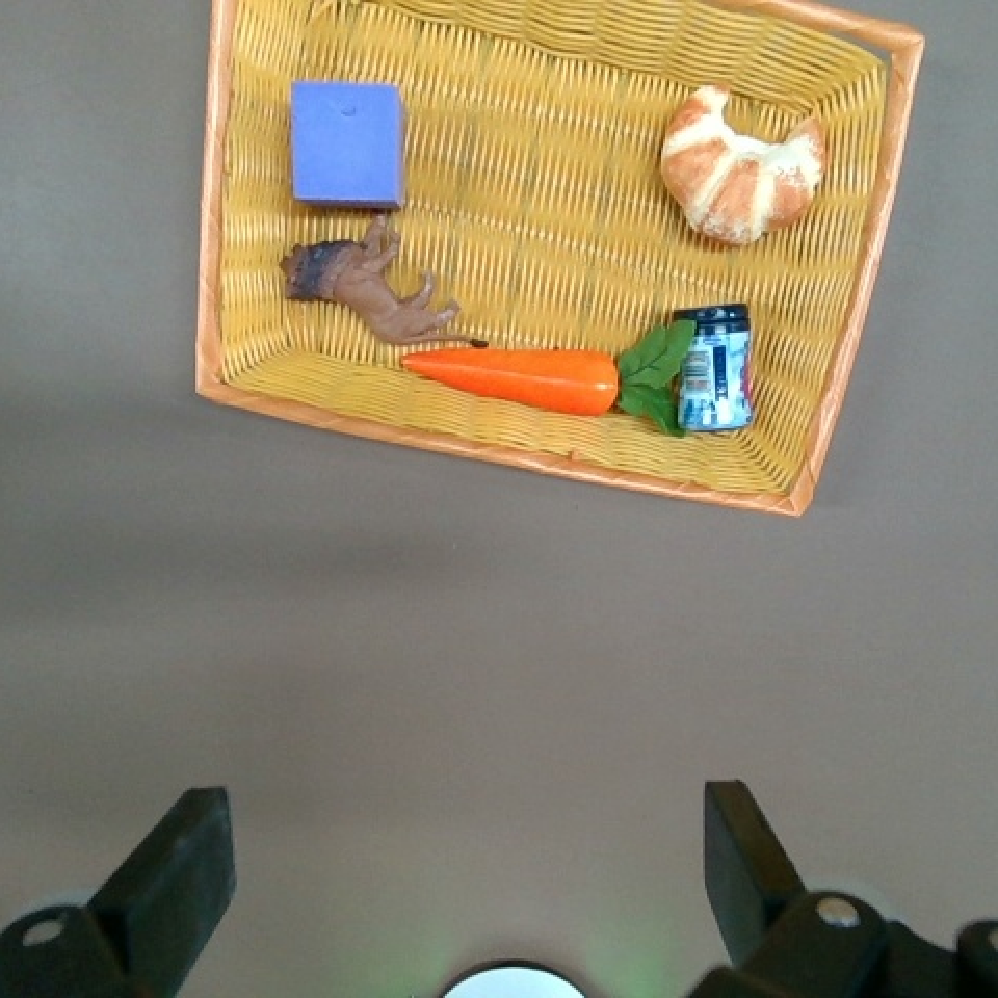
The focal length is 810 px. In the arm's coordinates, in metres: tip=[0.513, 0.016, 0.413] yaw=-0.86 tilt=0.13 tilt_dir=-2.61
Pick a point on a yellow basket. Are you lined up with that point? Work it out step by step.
Yellow basket: pixel (541, 213)
Where the gripper would land: (513, 461)
Gap right in the image ≈ 0.020 m
Gap up in the image ≈ 0.155 m
Image right, in the arm's axes = (cos(yaw), sin(yaw)) = (cos(-0.86), sin(-0.86)) = (0.652, -0.758)
Image up, in the arm's axes = (-sin(yaw), cos(yaw)) = (0.758, 0.652)
Move = gap right · image right + gap up · image up = 0.020 · (0.652, -0.758) + 0.155 · (0.758, 0.652) = (0.131, 0.086) m
Target = tip + move = (0.513, 0.016) + (0.131, 0.086) = (0.644, 0.102) m
Distance to move = √(0.131² + 0.086²) = 0.157 m
Lined up (within 0.02 m)? 0.157 ≥ 0.02, so no
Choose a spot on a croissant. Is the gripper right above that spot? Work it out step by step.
Croissant: pixel (739, 188)
Where the gripper would land: (513, 461)
Gap right in the image ≈ 0.137 m
Gap up in the image ≈ 0.162 m
Image right, in the arm's axes = (cos(yaw), sin(yaw)) = (cos(-0.86), sin(-0.86)) = (0.652, -0.758)
Image up, in the arm's axes = (-sin(yaw), cos(yaw)) = (0.758, 0.652)
Move = gap right · image right + gap up · image up = 0.137 · (0.652, -0.758) + 0.162 · (0.758, 0.652) = (0.212, 0.002) m
Target = tip + move = (0.513, 0.016) + (0.212, 0.002) = (0.725, 0.018) m
Distance to move = √(0.212² + 0.002²) = 0.212 m
Lined up (within 0.02 m)? 0.212 ≥ 0.02, so no
